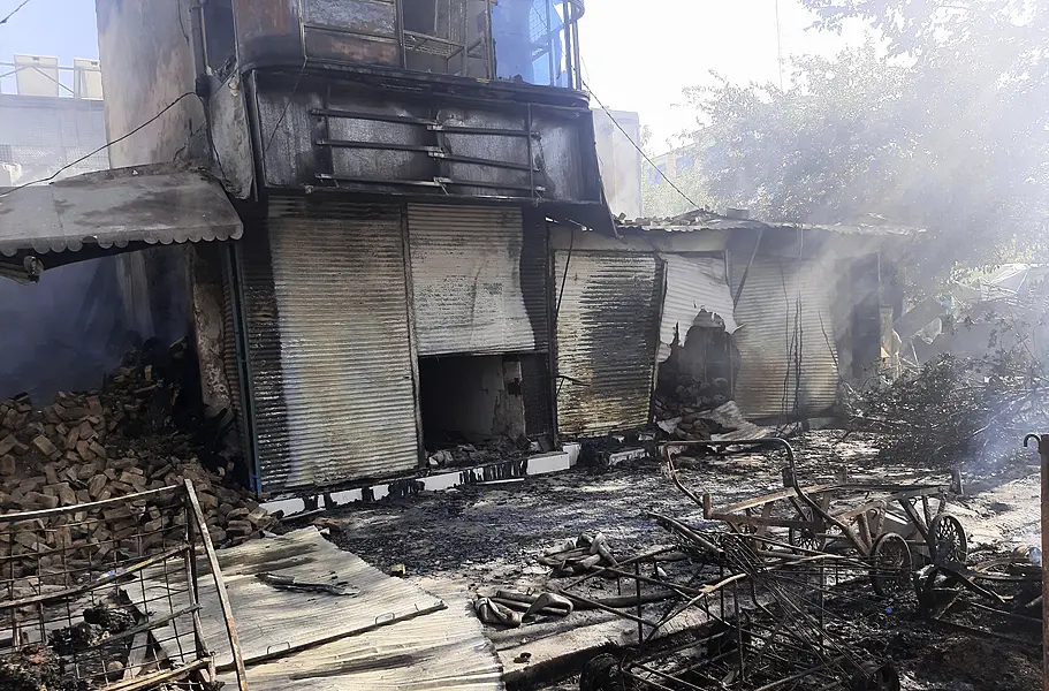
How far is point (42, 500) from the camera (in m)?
7.297
